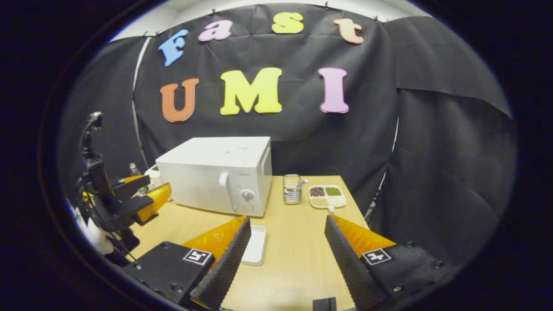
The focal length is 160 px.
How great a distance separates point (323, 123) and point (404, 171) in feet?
2.021

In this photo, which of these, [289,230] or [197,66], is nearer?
[289,230]

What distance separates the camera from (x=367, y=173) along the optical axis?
892 mm

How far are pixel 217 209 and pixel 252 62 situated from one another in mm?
869

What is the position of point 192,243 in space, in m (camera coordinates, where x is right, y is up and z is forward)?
(-0.062, -0.071, 0.080)

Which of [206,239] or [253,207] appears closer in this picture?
[206,239]

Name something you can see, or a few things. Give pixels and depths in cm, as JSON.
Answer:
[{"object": "metal basket", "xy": [291, 188], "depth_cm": 61.8}, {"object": "microwave", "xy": [214, 173], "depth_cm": 45.0}, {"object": "white rectangular tray", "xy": [254, 244], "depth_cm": 38.0}]

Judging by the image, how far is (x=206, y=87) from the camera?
0.772m

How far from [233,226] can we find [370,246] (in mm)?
113

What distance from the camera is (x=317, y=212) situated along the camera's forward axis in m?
0.552

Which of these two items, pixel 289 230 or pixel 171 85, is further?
pixel 171 85

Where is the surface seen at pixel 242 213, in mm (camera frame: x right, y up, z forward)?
(-127, -241, 517)

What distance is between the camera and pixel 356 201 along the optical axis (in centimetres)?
101.1

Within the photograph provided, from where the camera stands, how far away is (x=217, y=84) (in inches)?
30.77

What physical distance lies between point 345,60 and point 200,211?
1121 mm

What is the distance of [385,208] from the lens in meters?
0.871

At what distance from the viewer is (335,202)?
592 millimetres

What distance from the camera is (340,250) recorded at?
0.275ft
